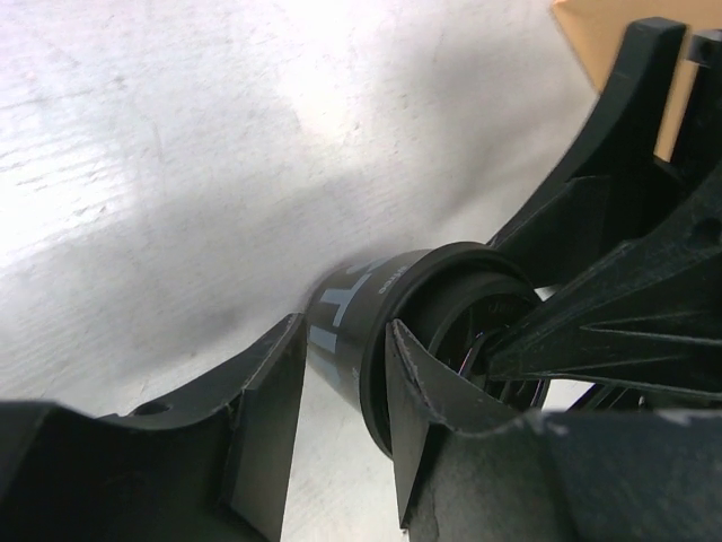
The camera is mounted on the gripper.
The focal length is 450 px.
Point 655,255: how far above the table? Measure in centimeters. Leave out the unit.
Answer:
14.9
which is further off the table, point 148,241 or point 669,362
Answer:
point 669,362
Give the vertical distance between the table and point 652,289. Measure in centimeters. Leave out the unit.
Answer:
14.6
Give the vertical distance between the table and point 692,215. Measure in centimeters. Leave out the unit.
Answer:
15.7
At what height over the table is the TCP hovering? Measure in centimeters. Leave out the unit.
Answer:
8.5
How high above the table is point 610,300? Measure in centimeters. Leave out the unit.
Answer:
13.8
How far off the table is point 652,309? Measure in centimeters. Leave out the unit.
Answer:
14.4
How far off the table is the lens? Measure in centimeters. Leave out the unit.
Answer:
21.4
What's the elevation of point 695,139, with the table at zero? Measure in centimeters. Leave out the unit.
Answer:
14.0
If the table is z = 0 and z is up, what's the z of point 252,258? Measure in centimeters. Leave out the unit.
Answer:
0.0
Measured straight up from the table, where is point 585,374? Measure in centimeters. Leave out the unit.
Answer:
12.5
